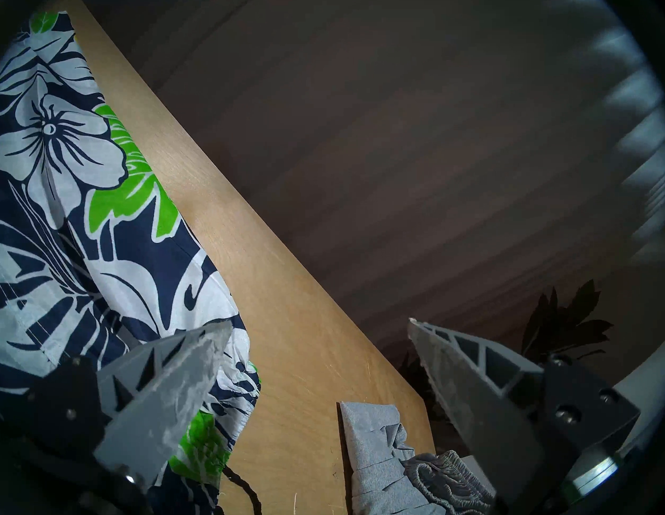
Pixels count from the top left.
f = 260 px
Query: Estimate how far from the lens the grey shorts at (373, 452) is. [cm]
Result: 29.7 cm
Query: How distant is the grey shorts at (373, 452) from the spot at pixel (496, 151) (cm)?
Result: 94.0 cm
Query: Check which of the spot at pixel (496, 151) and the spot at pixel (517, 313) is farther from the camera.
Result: The spot at pixel (517, 313)
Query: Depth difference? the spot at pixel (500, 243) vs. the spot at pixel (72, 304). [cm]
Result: 89.7 cm
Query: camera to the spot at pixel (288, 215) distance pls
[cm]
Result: 94.1 cm
